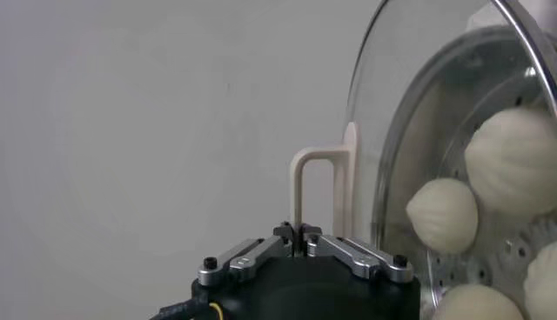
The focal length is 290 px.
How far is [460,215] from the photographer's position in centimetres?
26.2

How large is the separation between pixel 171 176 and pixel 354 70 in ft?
1.229

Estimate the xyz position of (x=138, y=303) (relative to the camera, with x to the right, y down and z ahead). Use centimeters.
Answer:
(-26.8, 26.4, 53.3)

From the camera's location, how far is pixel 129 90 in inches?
20.05

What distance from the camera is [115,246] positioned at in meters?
0.526

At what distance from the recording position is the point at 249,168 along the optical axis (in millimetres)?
511

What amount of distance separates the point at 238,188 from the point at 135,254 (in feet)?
0.759

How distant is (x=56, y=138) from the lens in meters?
0.517

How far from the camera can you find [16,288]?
53.4cm

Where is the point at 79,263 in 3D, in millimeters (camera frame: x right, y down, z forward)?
(-378, 189, 530)

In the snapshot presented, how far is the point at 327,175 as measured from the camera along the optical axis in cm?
50.7

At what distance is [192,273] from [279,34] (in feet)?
1.501

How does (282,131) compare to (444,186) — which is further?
(282,131)

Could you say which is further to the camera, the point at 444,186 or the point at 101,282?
the point at 101,282

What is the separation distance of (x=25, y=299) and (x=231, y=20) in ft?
2.112

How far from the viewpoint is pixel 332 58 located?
1.623ft
